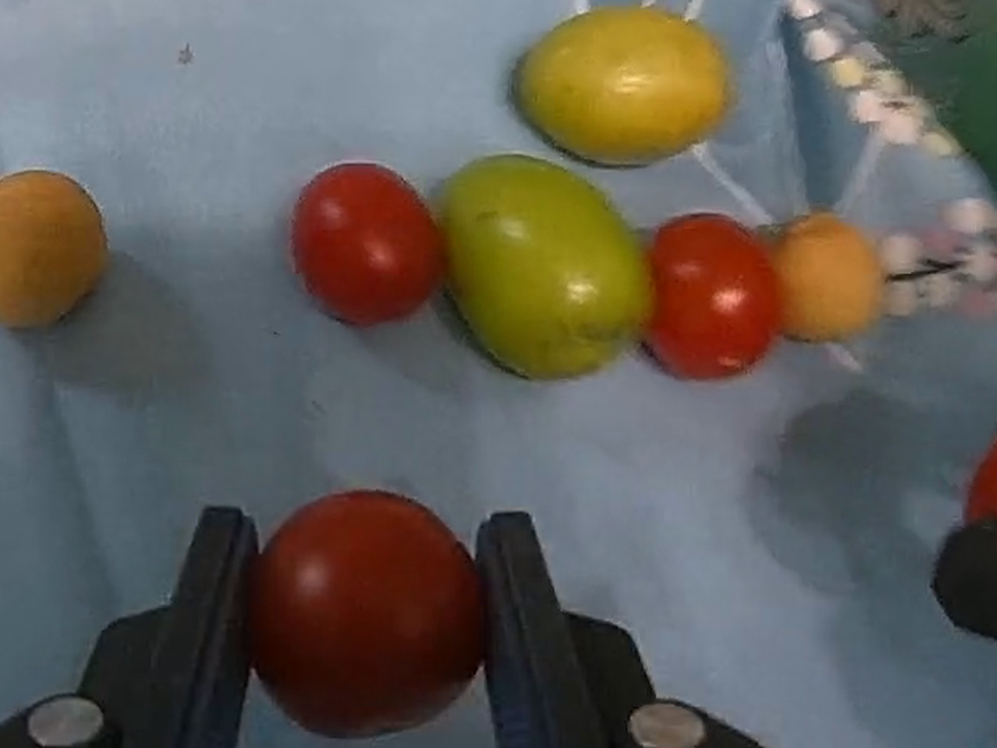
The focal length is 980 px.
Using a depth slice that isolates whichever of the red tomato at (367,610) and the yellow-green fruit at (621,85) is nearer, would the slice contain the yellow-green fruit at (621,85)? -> no
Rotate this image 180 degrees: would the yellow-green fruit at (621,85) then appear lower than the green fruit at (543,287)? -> yes
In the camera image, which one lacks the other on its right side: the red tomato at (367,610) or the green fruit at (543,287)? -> the green fruit
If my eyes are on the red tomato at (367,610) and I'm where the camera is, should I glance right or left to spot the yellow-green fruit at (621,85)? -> right
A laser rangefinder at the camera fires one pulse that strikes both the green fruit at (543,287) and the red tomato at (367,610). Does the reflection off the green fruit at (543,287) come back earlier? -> no
